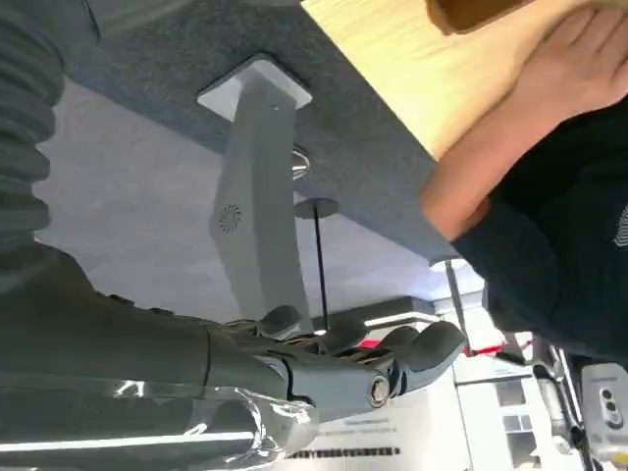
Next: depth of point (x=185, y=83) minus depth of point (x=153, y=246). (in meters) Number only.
-1.45

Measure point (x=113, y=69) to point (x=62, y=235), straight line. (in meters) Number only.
1.61

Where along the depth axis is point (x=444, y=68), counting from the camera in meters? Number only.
0.43

